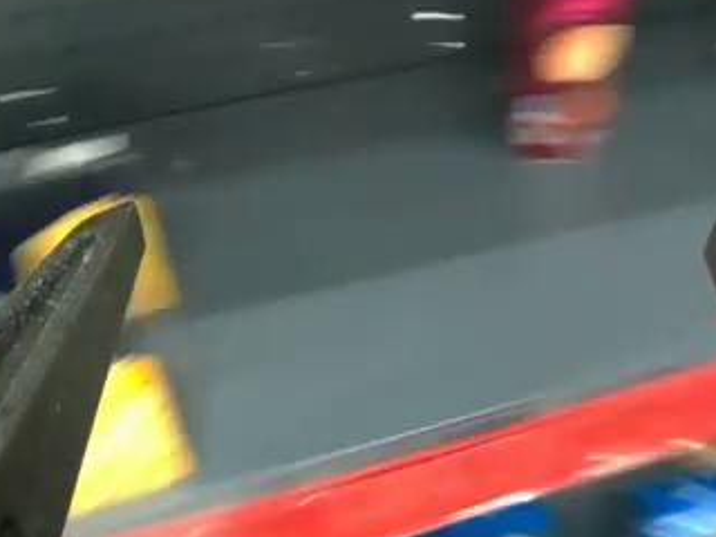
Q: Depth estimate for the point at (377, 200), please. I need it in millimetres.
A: Roughly 514 mm.
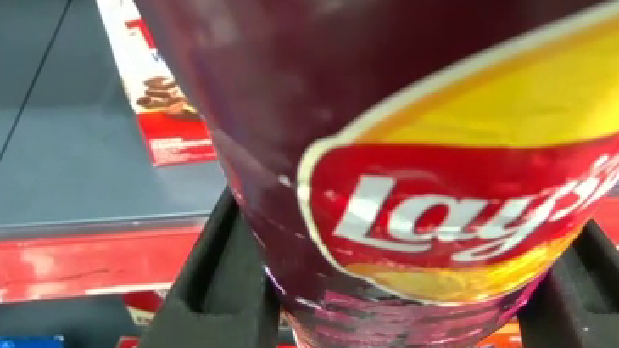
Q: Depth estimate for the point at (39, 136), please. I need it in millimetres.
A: Roughly 422 mm.
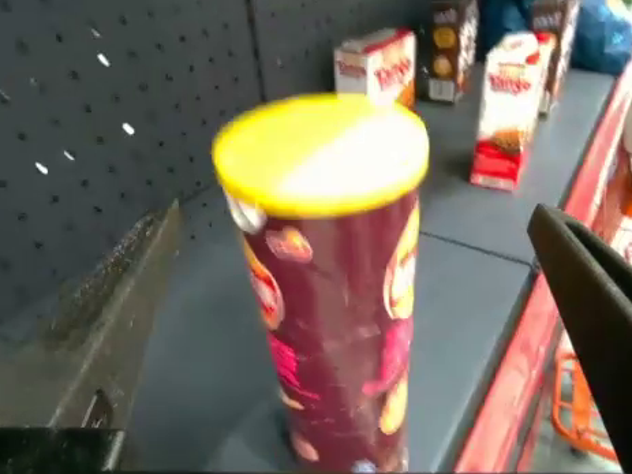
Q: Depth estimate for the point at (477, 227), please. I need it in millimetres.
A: Roughly 455 mm.
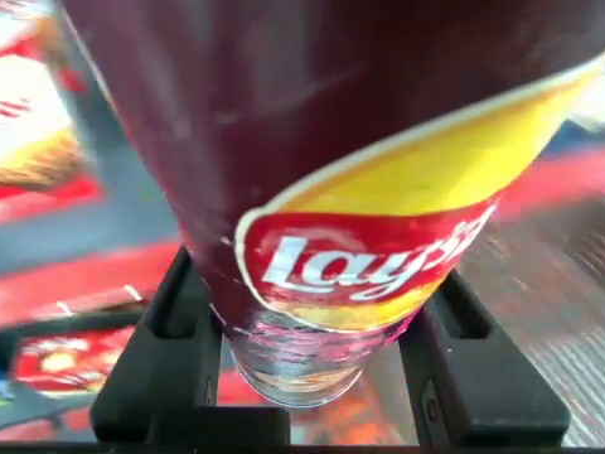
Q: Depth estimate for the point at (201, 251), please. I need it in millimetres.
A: Roughly 66 mm.
